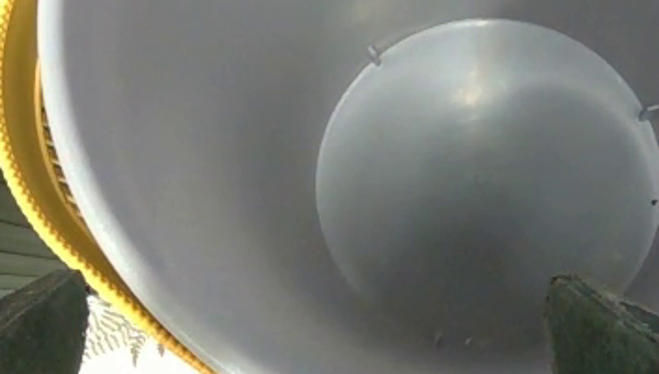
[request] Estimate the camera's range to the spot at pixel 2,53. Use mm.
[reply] Roughly 229 mm.
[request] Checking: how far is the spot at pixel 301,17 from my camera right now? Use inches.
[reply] I'd say 14.6 in.
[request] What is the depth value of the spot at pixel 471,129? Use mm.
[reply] 466 mm.
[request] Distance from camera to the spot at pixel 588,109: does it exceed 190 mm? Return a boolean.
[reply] True
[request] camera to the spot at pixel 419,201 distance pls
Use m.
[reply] Maybe 0.461 m.
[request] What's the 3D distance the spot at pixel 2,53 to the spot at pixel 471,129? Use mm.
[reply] ~294 mm
